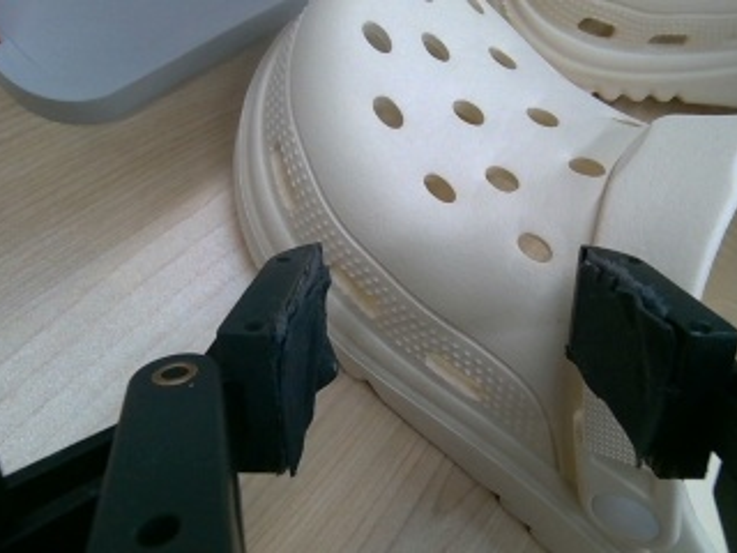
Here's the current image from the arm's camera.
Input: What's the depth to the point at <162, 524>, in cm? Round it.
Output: 5 cm
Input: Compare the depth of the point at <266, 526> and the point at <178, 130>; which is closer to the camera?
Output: the point at <266, 526>
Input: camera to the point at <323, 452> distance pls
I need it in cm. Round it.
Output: 16 cm
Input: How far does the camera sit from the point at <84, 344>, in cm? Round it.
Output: 15 cm
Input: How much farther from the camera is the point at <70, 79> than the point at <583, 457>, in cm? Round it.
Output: 4 cm
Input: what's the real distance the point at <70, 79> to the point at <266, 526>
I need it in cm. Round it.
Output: 15 cm
